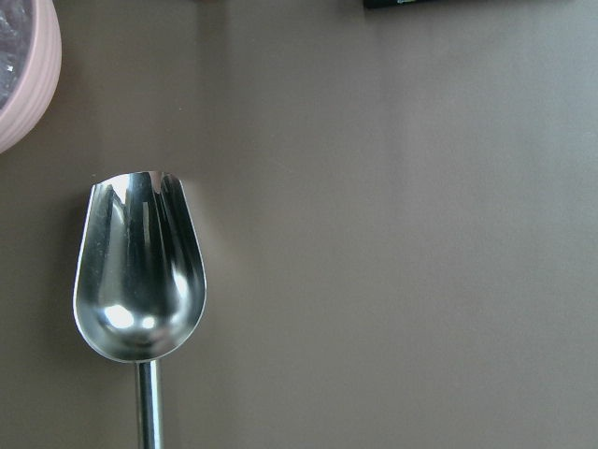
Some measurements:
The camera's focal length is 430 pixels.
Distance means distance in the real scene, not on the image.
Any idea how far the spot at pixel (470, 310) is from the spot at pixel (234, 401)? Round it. approximately 21 cm
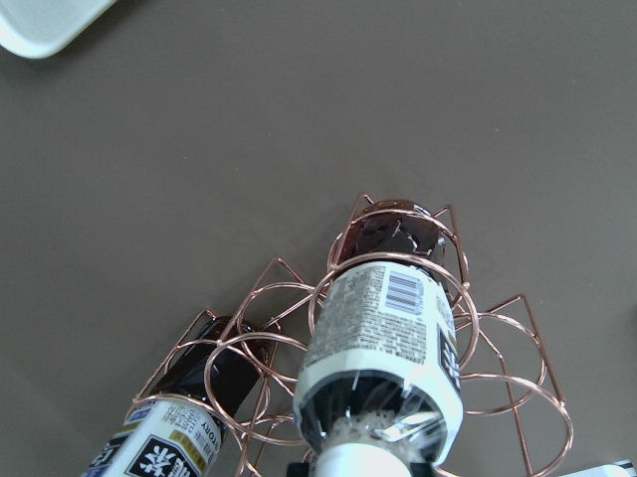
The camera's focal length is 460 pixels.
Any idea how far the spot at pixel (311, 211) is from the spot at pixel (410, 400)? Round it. approximately 20 cm
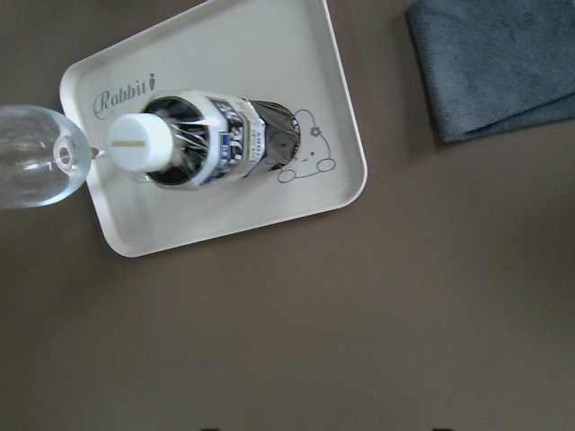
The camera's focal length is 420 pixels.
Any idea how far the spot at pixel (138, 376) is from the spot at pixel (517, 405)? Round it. approximately 42 cm
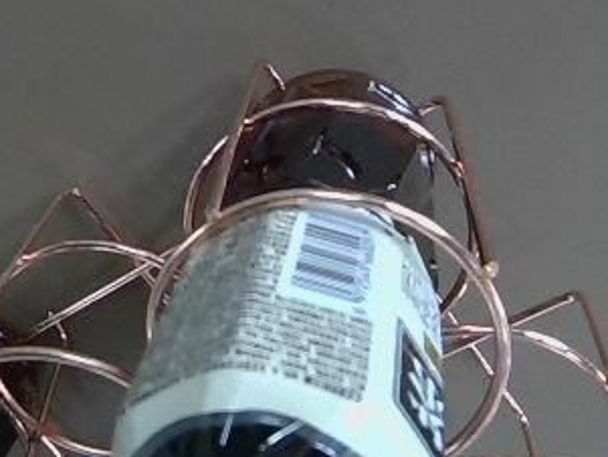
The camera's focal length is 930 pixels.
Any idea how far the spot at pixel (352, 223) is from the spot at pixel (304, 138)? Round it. approximately 6 cm
